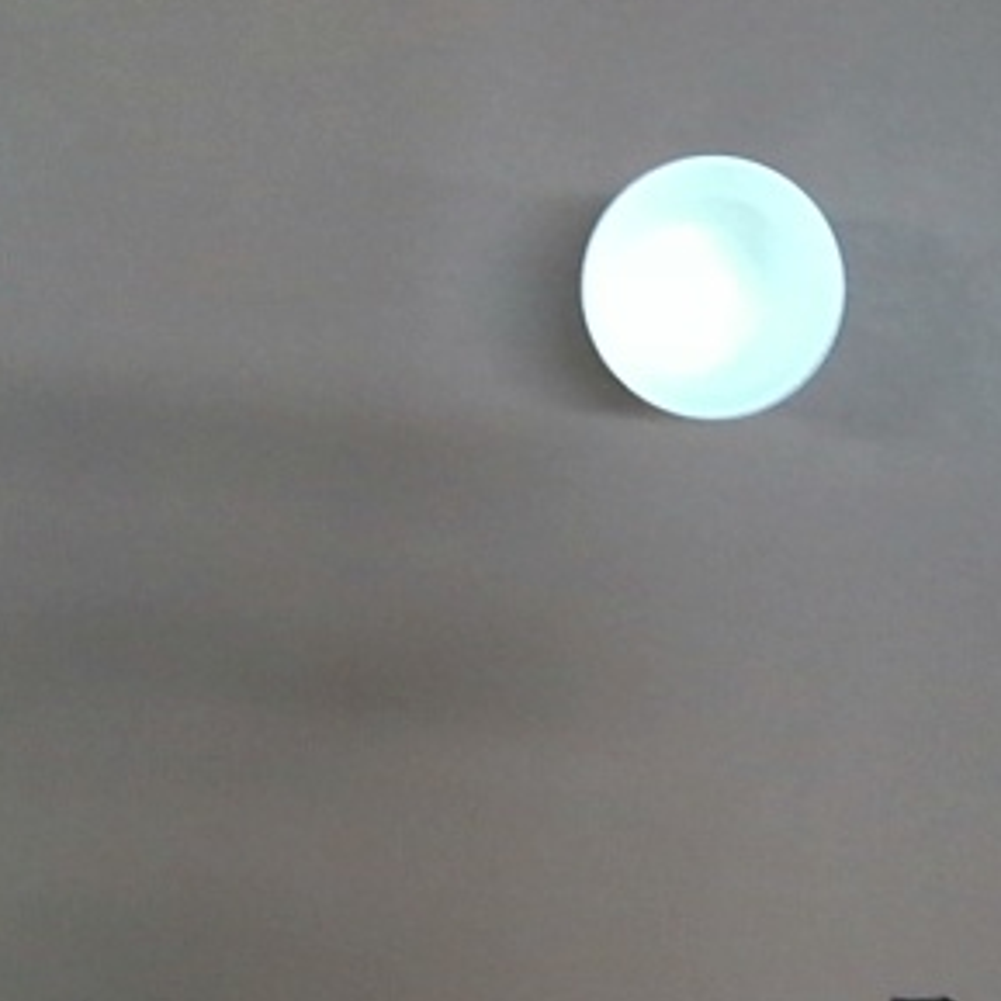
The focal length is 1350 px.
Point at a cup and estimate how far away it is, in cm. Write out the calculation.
Location: (711, 285)
Endpoints: (580, 289), (843, 289)
Span in pixels = 843 − 580 = 263 px
Physical span ≈ 8.0 cm
Distance from the camera = focal length × physical span ÷ span in pixels = 1350 × 8.0 ÷ 263 = 41.1 cm
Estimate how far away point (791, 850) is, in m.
0.502
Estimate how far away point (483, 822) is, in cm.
50.6
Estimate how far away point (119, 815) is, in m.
0.511
